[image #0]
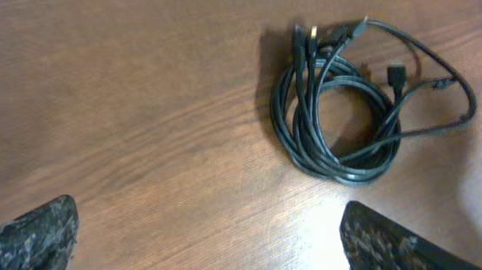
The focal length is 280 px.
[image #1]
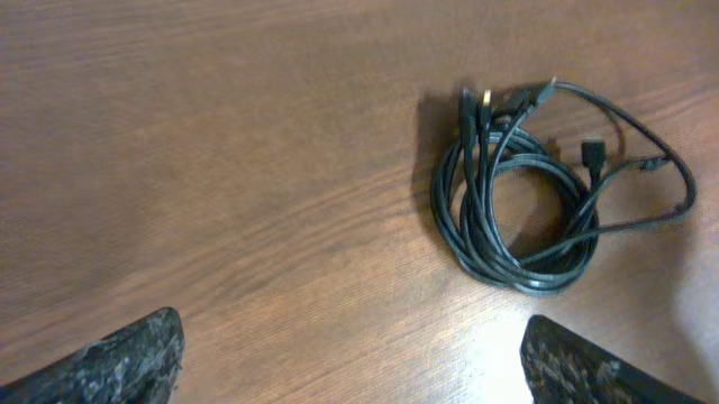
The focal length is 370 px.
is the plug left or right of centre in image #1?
right
